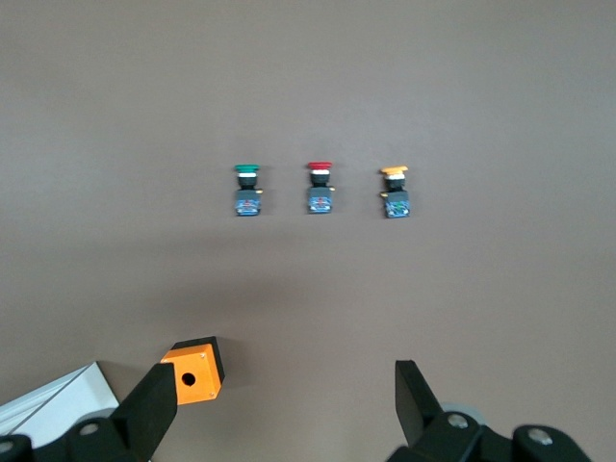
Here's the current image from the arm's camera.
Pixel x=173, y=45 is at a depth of 22.1 in.
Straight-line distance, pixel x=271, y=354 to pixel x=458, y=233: 14.6 in.
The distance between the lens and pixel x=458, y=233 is 23.7 in.
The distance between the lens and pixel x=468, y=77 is 22.3 in.
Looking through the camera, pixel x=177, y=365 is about 22.5 in away.
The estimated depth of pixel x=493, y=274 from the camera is 24.1 in.
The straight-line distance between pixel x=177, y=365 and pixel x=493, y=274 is 20.7 in.
